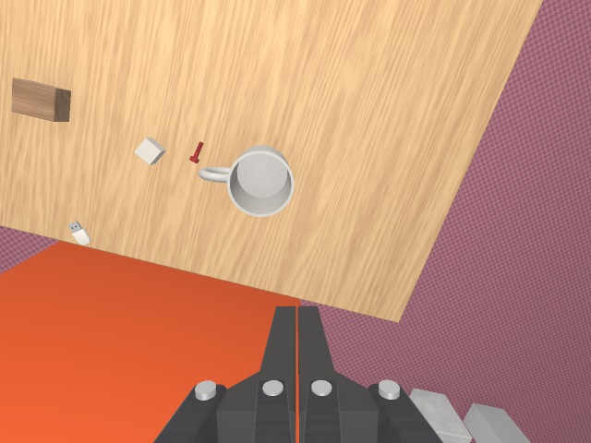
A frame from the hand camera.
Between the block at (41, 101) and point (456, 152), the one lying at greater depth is point (456, 152).
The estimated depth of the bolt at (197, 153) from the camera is forty-one centimetres.
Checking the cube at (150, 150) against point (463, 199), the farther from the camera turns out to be point (463, 199).
